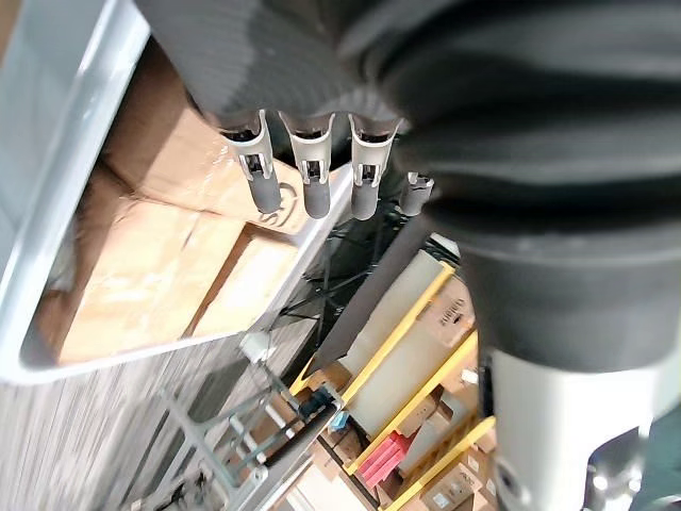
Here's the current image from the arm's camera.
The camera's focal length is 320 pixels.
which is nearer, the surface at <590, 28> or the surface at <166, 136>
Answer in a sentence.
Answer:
Between the surface at <590, 28> and the surface at <166, 136>, the one that comes first in depth is the surface at <590, 28>.
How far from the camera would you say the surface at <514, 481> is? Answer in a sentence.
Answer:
Seen from the camera, the surface at <514, 481> lies at a depth of 84 mm.
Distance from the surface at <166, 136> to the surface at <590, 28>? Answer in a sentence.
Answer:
The 3D distance between the surface at <590, 28> and the surface at <166, 136> comes to 319 mm.
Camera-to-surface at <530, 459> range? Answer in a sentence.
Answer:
From where the picture was taken, the surface at <530, 459> is about 79 mm away.
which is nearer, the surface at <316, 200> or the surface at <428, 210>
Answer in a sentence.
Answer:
Between the surface at <316, 200> and the surface at <428, 210>, the one closer to the camera is the surface at <428, 210>.
